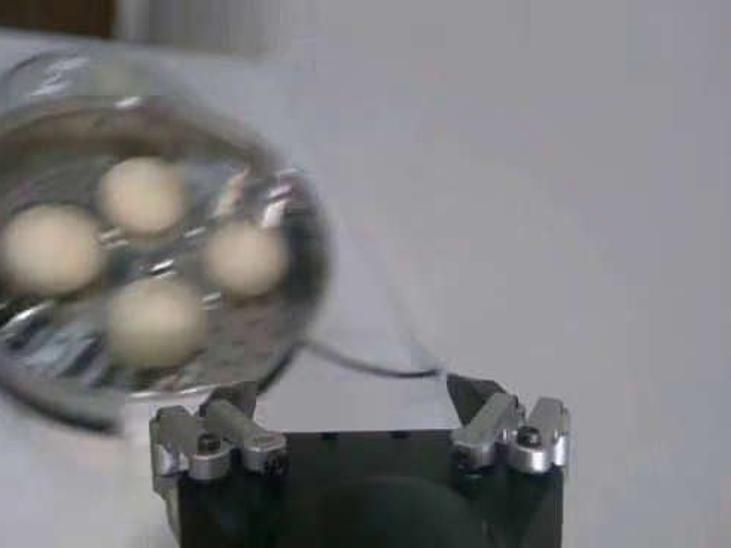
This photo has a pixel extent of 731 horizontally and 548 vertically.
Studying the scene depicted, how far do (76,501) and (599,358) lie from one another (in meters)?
0.511

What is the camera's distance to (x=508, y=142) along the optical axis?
540 millimetres

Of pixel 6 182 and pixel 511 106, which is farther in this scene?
pixel 511 106

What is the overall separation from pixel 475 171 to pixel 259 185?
10.16 inches

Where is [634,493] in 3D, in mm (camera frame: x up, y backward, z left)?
(-205, -463, -251)

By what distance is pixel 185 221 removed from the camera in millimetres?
478

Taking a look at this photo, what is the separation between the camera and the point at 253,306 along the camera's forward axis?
1.471ft

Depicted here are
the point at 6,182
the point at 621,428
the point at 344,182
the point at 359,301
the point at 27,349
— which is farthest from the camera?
the point at 344,182

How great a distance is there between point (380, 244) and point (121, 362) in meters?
0.482

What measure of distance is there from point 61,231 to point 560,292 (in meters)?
0.462

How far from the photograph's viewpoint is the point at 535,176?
20.38 inches

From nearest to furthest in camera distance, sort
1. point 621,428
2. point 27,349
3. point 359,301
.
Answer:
1. point 27,349
2. point 621,428
3. point 359,301

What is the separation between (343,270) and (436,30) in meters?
0.345

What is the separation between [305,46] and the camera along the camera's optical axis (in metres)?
0.872

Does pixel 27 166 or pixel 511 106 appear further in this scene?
pixel 511 106

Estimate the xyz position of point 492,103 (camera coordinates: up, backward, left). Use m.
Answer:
(0.189, -0.554, -0.140)

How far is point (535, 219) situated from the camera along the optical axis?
0.524 meters

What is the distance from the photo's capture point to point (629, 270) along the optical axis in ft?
1.459

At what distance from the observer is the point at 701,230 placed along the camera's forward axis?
39.1 centimetres

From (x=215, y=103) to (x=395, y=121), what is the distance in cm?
34.8

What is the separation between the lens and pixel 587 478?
503 millimetres

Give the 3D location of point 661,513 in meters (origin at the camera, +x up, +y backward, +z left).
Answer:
(-0.214, -0.445, -0.265)

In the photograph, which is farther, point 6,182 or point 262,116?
point 262,116
